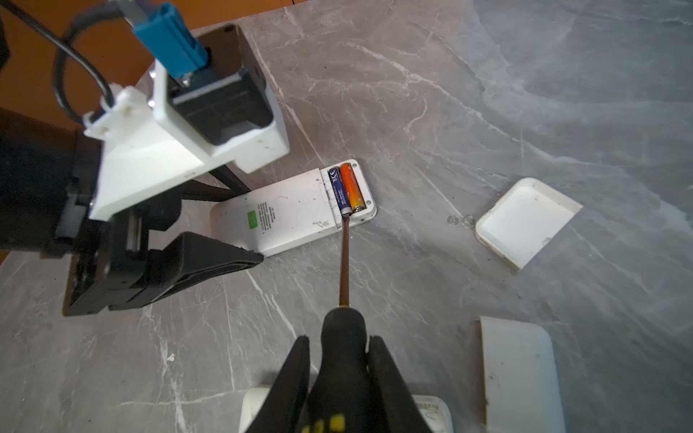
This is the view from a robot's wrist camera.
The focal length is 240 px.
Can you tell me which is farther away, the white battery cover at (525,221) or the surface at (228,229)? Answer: The surface at (228,229).
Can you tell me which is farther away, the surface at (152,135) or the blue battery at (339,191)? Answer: The blue battery at (339,191).
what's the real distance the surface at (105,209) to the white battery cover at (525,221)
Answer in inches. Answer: 9 inches.
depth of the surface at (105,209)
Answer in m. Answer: 0.10 meters.
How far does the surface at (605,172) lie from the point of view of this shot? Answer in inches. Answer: 7 inches.
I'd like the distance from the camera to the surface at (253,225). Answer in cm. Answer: 20 centimeters.
